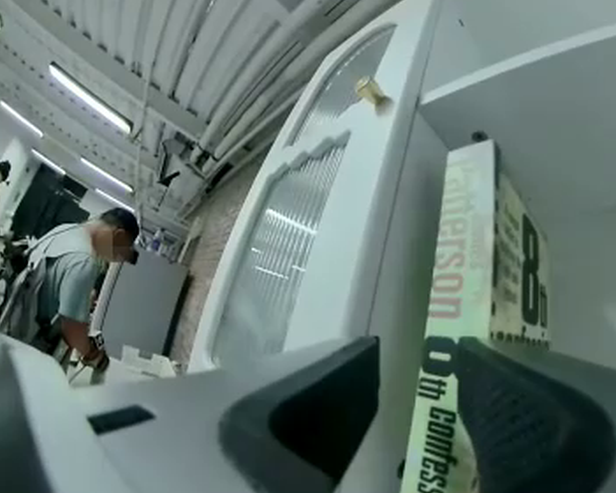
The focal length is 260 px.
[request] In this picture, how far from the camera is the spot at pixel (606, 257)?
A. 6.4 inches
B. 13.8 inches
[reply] A. 6.4 inches
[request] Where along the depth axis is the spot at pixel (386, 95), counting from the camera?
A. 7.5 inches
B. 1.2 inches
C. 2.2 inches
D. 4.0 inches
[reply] A. 7.5 inches
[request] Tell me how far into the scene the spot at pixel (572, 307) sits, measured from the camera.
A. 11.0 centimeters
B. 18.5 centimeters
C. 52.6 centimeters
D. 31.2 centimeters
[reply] B. 18.5 centimeters
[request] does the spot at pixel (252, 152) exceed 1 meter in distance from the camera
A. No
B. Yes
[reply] B. Yes
